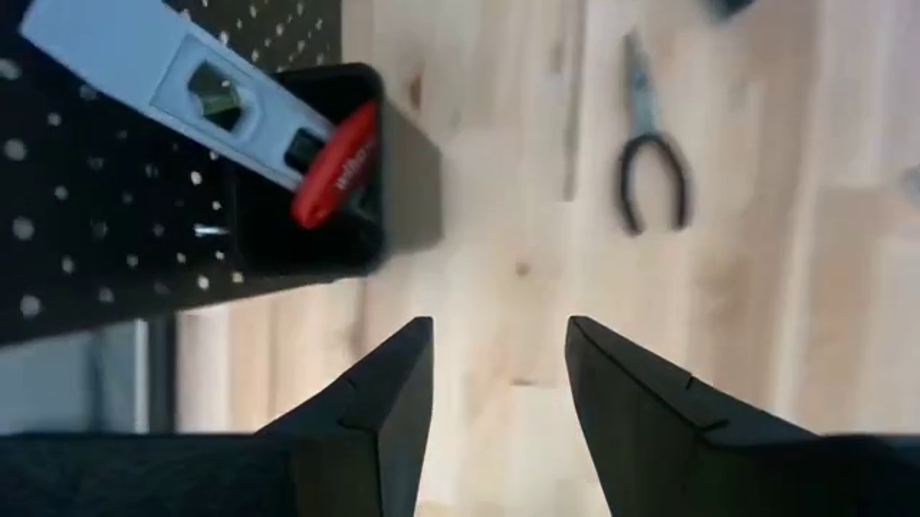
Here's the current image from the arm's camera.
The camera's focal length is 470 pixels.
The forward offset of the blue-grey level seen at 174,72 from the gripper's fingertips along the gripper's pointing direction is 9.3 cm.
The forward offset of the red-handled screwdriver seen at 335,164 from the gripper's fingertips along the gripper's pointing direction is 12.8 cm.
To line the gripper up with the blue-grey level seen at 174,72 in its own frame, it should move 12.1 cm left and 6.4 cm up.
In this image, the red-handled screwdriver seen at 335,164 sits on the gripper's left.
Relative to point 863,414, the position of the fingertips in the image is higher.
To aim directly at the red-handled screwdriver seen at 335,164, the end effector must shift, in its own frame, up.
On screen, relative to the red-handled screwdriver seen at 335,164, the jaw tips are lower.
